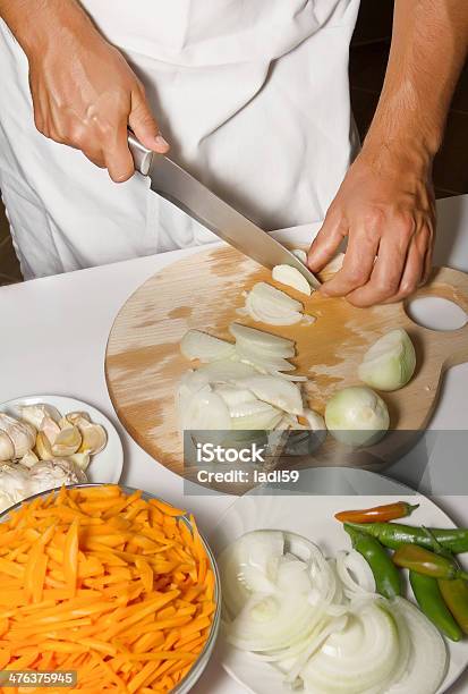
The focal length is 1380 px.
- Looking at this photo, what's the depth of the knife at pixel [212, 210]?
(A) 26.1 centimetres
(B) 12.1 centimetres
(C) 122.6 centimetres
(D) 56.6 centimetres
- (C) 122.6 centimetres
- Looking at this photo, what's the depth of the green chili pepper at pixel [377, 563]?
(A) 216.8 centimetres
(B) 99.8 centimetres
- (B) 99.8 centimetres
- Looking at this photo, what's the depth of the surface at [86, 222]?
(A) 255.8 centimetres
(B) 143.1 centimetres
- (B) 143.1 centimetres
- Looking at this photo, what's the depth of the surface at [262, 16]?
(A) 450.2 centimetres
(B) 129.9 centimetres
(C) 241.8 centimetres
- (B) 129.9 centimetres
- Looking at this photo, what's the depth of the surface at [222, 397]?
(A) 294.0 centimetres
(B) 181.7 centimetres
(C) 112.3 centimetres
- (C) 112.3 centimetres
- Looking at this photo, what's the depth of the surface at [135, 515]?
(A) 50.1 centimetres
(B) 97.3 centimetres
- (B) 97.3 centimetres
